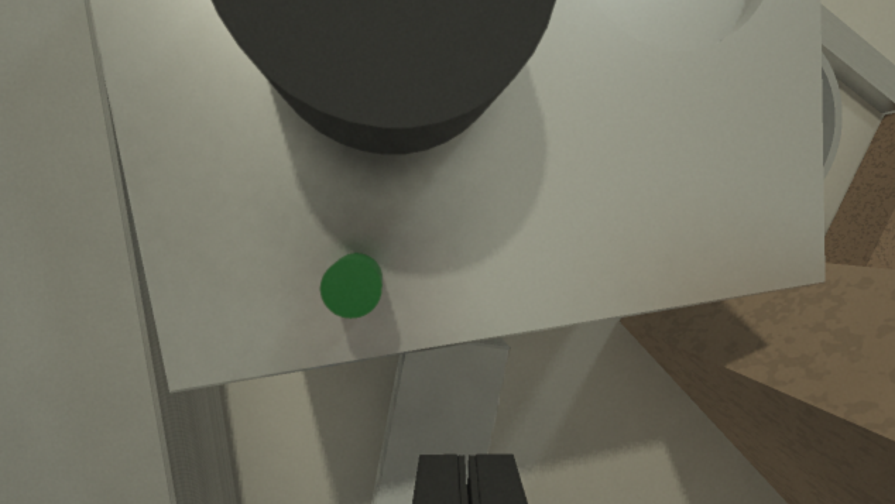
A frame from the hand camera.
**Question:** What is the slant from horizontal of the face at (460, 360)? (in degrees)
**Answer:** 0

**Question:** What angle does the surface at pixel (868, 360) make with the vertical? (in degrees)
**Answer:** 0

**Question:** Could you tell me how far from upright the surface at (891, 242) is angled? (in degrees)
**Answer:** 89

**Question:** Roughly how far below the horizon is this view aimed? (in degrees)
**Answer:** 81

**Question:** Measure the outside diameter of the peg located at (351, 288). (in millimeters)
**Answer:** 7

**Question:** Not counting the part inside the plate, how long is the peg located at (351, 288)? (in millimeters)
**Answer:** 9

